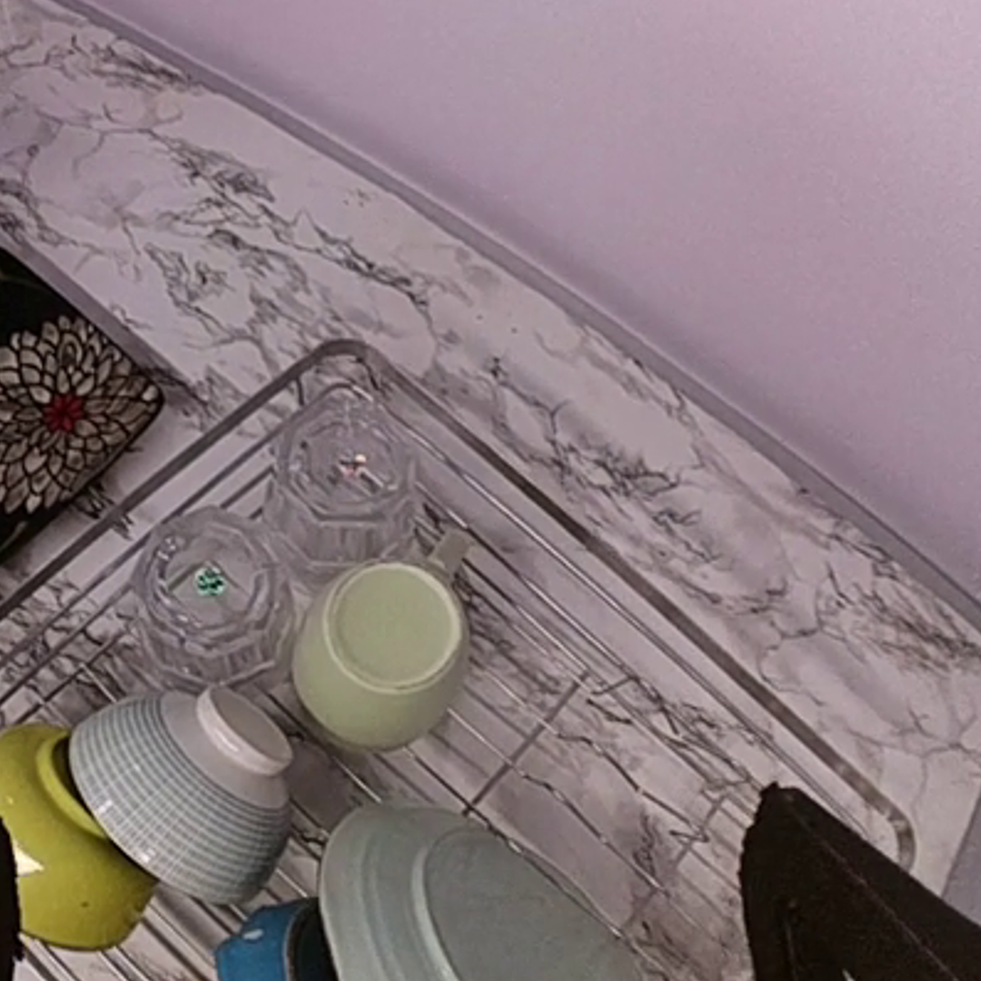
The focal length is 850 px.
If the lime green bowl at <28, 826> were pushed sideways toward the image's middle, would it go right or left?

right

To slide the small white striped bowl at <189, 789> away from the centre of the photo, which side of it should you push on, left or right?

right

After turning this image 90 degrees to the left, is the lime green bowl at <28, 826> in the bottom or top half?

bottom

